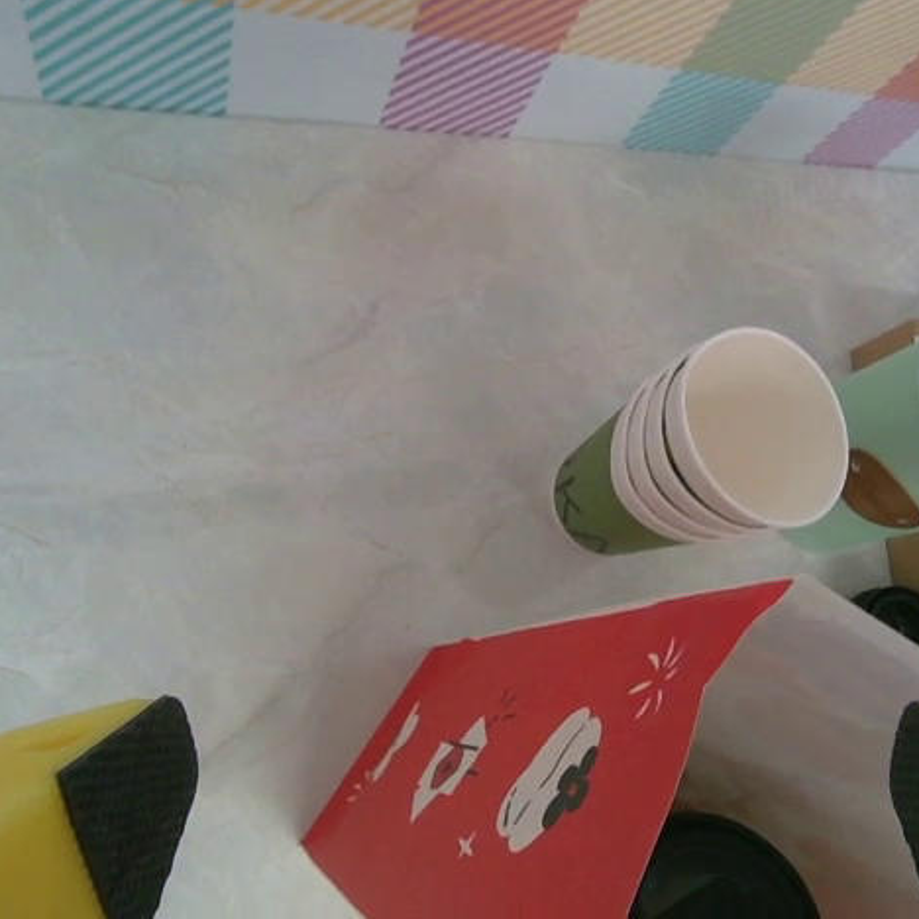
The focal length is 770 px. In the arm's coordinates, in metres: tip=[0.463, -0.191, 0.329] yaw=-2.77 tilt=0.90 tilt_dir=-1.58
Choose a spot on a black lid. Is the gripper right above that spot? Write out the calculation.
Black lid: pixel (711, 868)
Spot straight below the gripper: (260, 741)
Offset right in the picture: about 0.154 m
Offset up in the picture: about -0.047 m
Picture right, in the arm's axes = (cos(yaw), sin(yaw)) = (cos(-2.77), sin(-2.77)) = (-0.932, -0.363)
Picture up, in the arm's axes = (-sin(yaw), cos(yaw)) = (0.363, -0.932)
Move = offset right * picture right + offset up * picture up = 0.154 * (-0.932, -0.363) + (-0.047) * (0.363, -0.932) = (-0.161, -0.012) m
Goal = tip + move = (0.463, -0.191) + (-0.161, -0.012) = (0.302, -0.203) m
Length of the move = sqrt((-0.161)^2 + (-0.012)^2) = 0.161 m
Lined up (within 0.02 m)? 0.161 >= 0.02, so no
